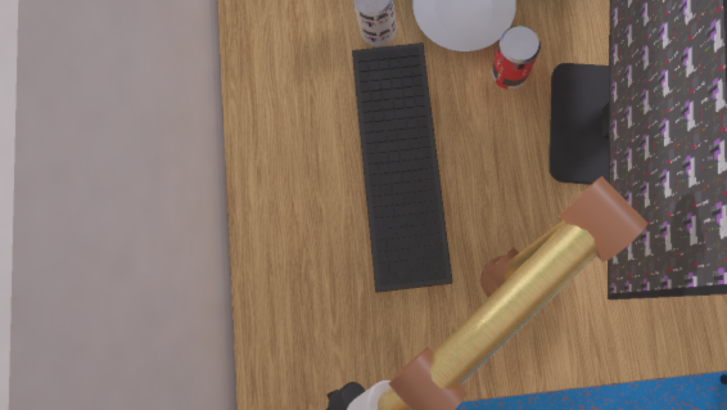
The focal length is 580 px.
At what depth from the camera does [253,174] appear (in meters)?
1.038

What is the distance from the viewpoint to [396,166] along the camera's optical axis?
99.7 centimetres

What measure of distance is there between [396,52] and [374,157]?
198mm

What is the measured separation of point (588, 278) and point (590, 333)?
9.1 centimetres

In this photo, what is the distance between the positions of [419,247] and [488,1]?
0.473 metres

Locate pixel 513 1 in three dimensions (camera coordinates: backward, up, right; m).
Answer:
(-1.027, 0.369, 0.272)

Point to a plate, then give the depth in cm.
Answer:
[464, 4], 105.2 cm

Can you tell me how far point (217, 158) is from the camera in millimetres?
1042

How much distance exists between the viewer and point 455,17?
1.049 m

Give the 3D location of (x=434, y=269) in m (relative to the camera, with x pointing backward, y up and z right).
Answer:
(-0.963, -0.107, 0.120)

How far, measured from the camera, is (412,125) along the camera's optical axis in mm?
1007

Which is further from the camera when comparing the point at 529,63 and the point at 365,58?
the point at 365,58

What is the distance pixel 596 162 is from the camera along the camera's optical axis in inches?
38.19

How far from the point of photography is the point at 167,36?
34.51 inches

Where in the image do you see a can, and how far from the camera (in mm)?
[375,12], 938 mm

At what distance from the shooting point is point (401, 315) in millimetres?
969

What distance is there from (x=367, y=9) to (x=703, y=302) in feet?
2.417
